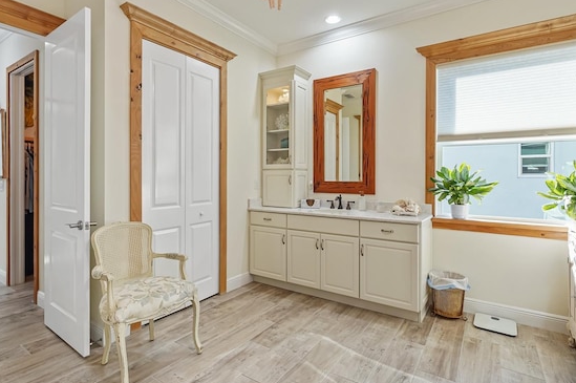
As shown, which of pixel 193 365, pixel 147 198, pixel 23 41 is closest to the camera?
pixel 193 365

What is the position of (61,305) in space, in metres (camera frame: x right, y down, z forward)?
(-1.74, 0.88, 2.45)

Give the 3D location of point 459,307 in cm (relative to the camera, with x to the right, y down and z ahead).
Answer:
(154, 104, 277)

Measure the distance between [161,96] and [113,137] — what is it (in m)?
0.59

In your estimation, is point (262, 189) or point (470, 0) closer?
point (470, 0)

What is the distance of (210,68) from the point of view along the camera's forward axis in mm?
3213

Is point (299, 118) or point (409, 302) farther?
point (299, 118)

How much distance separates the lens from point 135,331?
262 centimetres

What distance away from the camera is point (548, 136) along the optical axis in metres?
2.63

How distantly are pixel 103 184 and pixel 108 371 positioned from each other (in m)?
1.29

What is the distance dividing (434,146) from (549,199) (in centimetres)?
105

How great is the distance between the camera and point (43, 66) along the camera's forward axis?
9.78 feet

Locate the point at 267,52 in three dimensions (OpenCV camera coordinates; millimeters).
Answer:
(-270, -1795, 4002)

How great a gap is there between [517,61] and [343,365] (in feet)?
9.66

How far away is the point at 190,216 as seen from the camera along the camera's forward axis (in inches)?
121

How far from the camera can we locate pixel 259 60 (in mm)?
3896

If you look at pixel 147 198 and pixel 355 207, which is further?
pixel 355 207

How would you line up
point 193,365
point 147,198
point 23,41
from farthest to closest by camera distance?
point 23,41 > point 147,198 > point 193,365

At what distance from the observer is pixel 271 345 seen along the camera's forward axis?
2.39 meters

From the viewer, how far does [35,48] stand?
3107 mm

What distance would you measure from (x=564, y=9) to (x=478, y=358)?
2.84 metres

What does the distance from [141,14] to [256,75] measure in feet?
5.12

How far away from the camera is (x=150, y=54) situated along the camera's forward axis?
105 inches
